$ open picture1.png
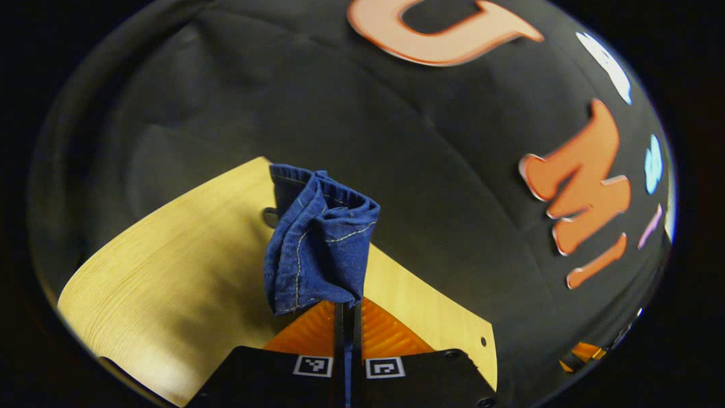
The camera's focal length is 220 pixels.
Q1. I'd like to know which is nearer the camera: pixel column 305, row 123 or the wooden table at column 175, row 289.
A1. The wooden table at column 175, row 289.

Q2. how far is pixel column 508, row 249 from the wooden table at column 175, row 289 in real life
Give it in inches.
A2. 26.6 in.

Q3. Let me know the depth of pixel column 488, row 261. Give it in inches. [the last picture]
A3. 19.6 in.

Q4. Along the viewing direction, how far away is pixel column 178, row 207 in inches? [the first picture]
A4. 10.8 in.

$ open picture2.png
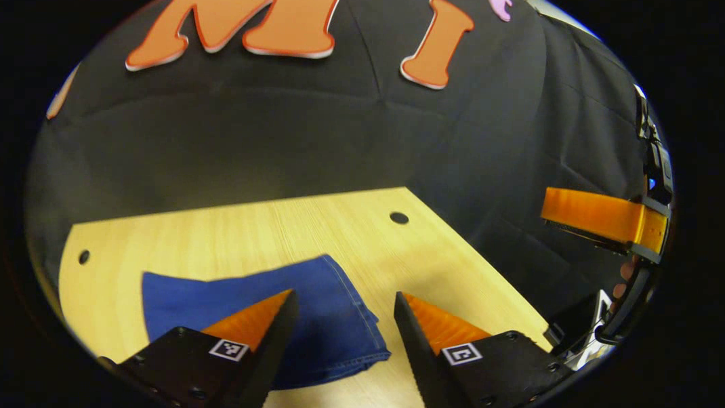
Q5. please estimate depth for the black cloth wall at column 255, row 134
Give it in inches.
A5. 13.8 in.

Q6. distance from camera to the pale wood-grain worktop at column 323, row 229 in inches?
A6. 20.7 in.

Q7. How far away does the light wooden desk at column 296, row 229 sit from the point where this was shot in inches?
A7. 20.1 in.

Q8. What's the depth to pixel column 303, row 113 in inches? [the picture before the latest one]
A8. 14.9 in.

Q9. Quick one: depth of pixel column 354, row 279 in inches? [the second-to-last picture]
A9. 4.5 in.

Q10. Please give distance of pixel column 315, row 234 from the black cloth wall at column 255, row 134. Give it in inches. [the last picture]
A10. 11.6 in.

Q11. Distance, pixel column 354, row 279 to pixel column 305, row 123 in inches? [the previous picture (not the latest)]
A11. 14.8 in.

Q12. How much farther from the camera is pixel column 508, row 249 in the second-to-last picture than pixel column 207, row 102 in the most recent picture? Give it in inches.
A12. 8.0 in.

